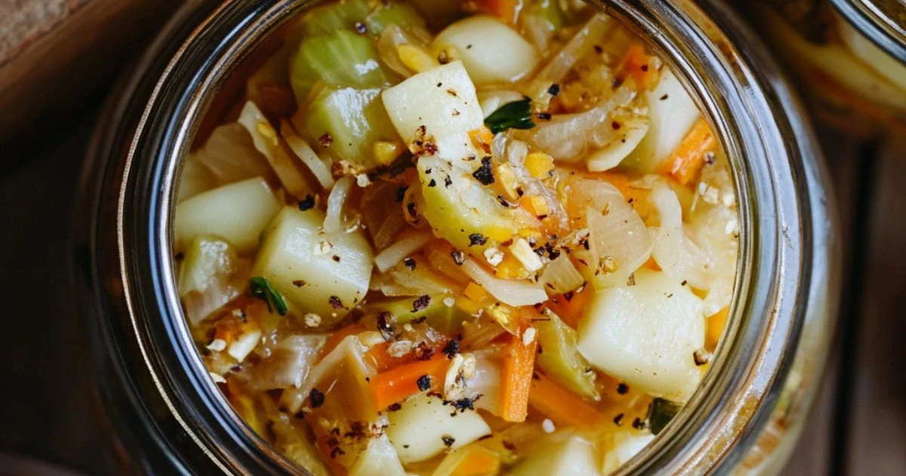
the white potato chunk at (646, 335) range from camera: 185 mm
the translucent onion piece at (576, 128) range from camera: 185 mm
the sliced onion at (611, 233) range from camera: 181 mm
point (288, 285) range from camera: 184 mm
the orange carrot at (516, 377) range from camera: 181 mm
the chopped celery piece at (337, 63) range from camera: 184 mm
